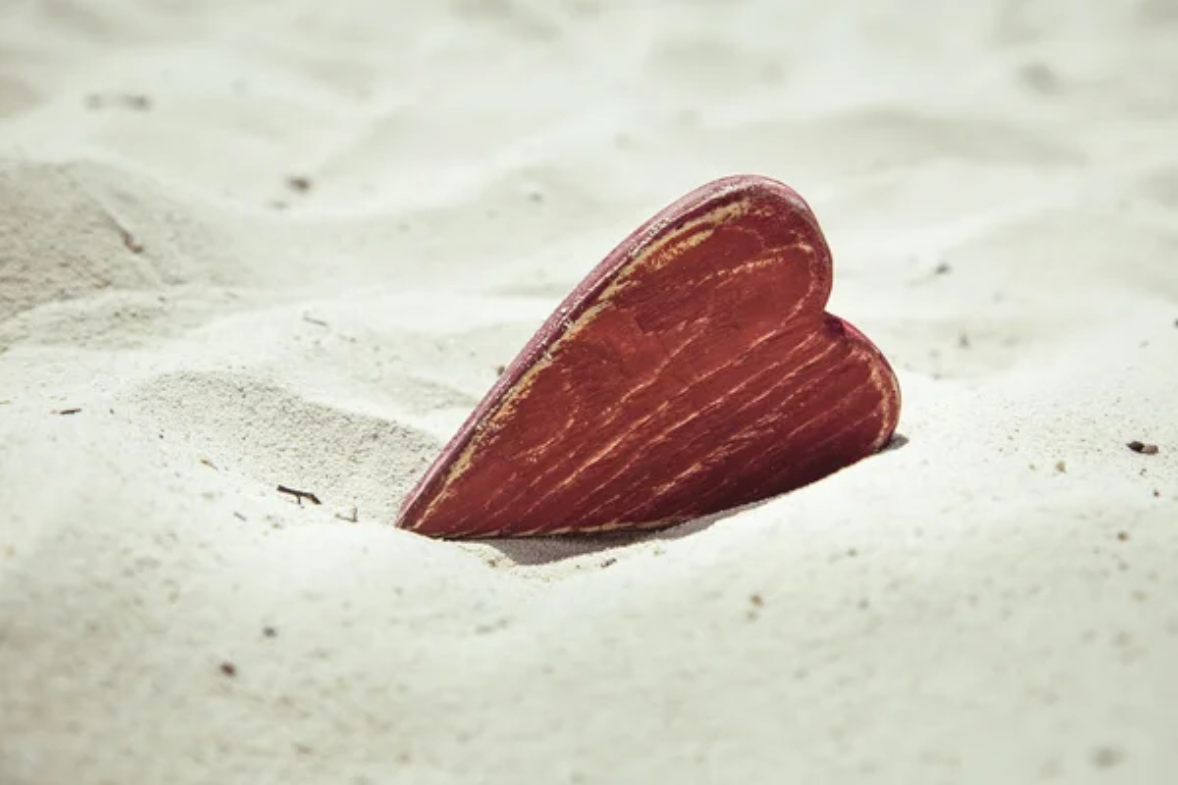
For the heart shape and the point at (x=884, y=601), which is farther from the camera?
In terms of distance to the camera, between the heart shape and the point at (x=884, y=601) the larger belongs to the heart shape.

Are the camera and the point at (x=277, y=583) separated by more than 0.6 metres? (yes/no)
no

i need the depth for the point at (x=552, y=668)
The point at (x=552, y=668) has a depth from the camera of 0.296 metres.

